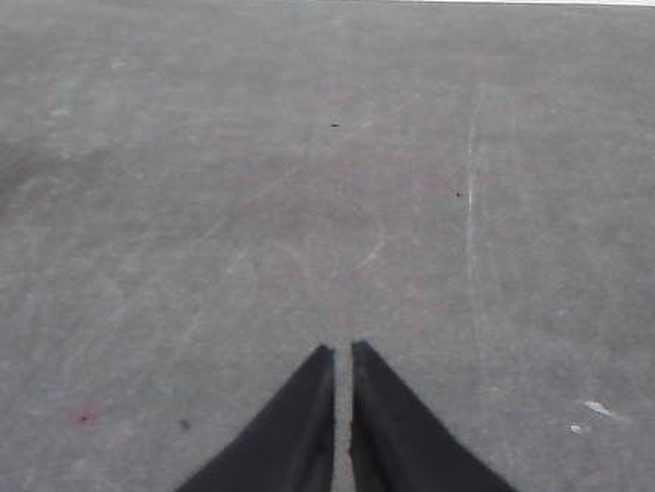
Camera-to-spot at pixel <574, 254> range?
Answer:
13.3 inches
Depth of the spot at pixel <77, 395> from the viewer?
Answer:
10.3 inches
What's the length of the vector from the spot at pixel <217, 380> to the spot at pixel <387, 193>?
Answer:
6.3 inches
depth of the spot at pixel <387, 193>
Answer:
14.9 inches
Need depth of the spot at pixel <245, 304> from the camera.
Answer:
11.9 inches
